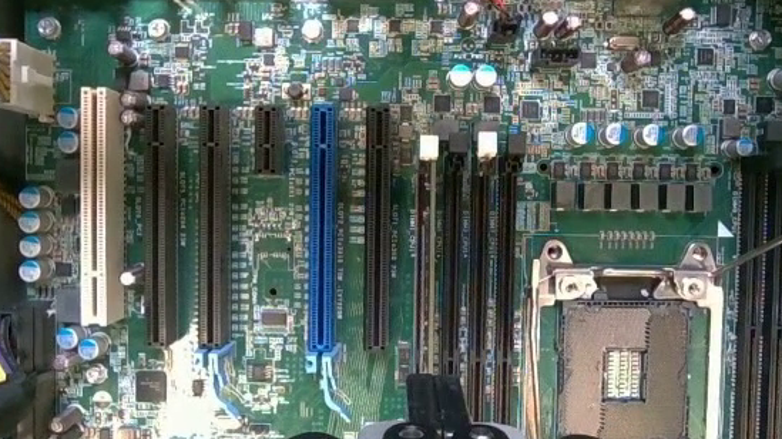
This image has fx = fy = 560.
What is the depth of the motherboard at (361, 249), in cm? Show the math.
Actual span ≈ 27.9 cm
Edge pixels: (30, 262), (771, 235)
Span in the image = √((771 − 30)² + (262 − 235)²) = 741 px
Depth = focal length × actual span / span in the image = 560 × 27.9 / 741 = 21.1 cm
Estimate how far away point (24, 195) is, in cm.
20.5
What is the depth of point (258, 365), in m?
0.21
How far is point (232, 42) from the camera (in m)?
0.21
